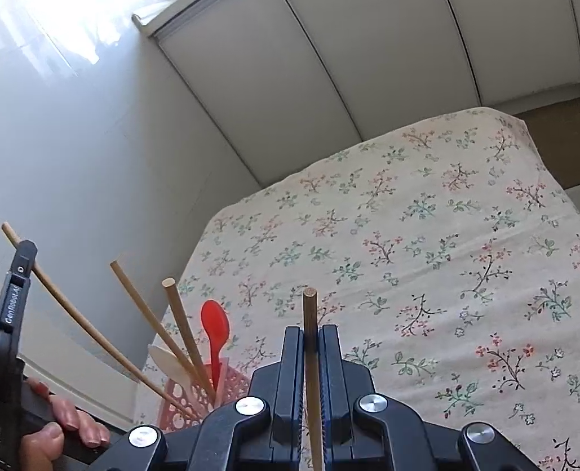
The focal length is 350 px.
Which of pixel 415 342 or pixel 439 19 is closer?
pixel 415 342

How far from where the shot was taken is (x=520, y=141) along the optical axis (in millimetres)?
418

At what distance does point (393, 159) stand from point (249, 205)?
28.8 cm

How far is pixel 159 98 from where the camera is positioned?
0.876 m

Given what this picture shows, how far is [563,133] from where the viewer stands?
0.764 metres

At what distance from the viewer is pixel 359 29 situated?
81.2 cm

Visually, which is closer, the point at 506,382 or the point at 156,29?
the point at 506,382

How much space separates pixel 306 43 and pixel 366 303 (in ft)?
2.581

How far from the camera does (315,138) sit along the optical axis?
108.7cm

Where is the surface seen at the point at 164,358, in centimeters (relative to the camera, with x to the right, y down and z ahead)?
(-11.7, 11.2, 29.2)

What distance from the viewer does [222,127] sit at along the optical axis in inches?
43.37

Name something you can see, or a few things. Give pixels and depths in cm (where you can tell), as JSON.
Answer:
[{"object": "floral tablecloth", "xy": [434, 252], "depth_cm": 37.8}, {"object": "darker wooden chopstick", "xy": [309, 314]}, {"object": "pink holder", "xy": [235, 382], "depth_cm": 29.3}, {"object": "red spoon", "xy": [215, 320], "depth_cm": 27.3}, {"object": "white spoon", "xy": [164, 355], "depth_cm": 29.1}]

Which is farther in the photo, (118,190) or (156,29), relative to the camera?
(156,29)

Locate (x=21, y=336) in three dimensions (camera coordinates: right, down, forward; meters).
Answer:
(-0.337, 0.119, 0.322)

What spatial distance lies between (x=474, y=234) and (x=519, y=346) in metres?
0.152

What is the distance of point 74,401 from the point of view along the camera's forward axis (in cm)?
35.1

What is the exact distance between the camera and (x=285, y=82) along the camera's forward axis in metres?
0.961

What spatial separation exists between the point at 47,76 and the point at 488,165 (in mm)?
844
